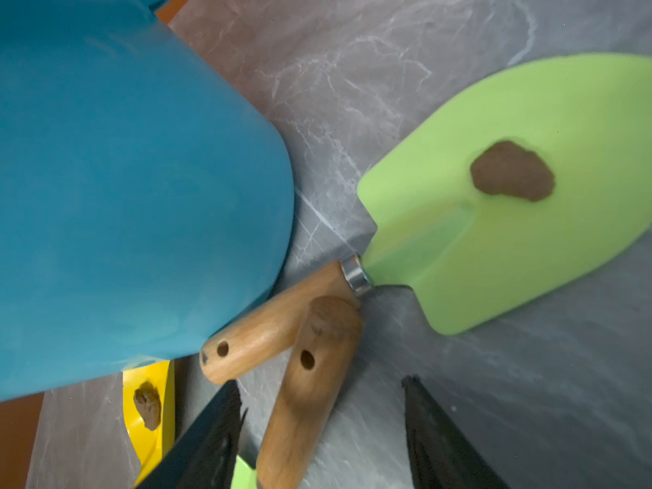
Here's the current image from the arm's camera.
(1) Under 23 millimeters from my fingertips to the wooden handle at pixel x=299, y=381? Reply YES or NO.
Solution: YES.
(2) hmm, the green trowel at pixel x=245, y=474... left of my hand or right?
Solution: Left.
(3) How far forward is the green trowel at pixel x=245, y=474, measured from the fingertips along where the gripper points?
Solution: 13 millimeters.
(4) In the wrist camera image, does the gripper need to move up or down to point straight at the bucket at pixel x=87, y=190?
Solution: Up.
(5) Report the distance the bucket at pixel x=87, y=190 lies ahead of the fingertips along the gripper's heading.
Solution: 10 millimeters.
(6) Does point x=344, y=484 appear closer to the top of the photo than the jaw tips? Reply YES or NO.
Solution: NO.
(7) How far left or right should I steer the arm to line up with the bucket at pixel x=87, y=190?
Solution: 66 millimeters to the left.
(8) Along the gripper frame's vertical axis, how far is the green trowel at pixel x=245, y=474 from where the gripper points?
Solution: 76 millimeters down.
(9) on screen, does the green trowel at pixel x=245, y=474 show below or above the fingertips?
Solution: Below.
